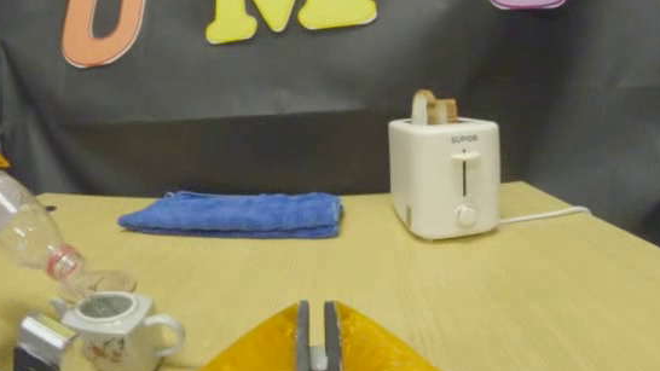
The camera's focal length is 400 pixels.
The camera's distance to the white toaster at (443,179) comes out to 18.4 inches.
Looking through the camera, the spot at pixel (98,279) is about 15.3 inches away.
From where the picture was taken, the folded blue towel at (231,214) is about 23.2 inches away.
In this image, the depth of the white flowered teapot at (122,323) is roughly 8.7 inches.
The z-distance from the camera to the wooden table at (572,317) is 10.8 inches.
